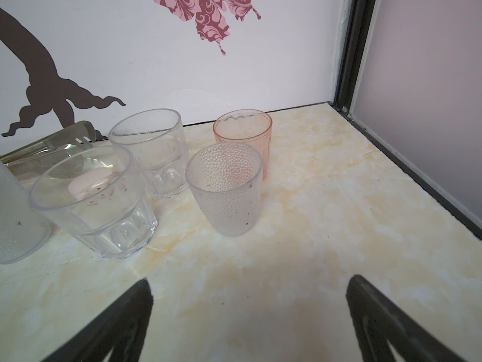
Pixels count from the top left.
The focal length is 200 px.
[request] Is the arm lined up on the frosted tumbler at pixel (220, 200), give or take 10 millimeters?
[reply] no
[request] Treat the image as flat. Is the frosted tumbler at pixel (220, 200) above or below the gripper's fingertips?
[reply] above
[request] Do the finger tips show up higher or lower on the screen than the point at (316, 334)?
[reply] higher
